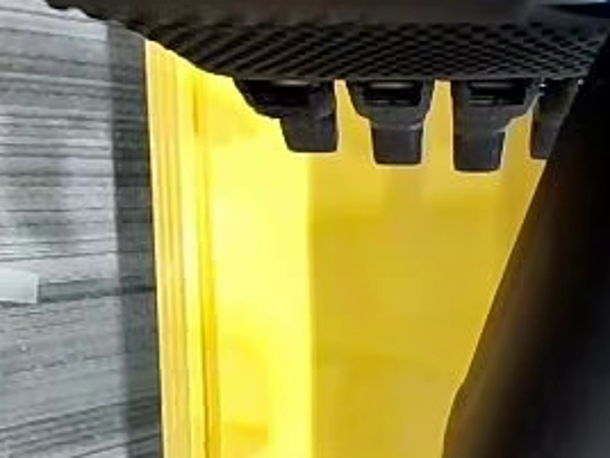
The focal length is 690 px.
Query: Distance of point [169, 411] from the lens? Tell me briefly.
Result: From the lens, point [169, 411] is about 526mm away.
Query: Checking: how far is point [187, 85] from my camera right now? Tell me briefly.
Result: Point [187, 85] appears at a camera distance of 485mm.
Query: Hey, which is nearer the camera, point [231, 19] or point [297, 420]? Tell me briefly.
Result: Of point [231, 19] and point [297, 420], the shallower in depth is point [231, 19].
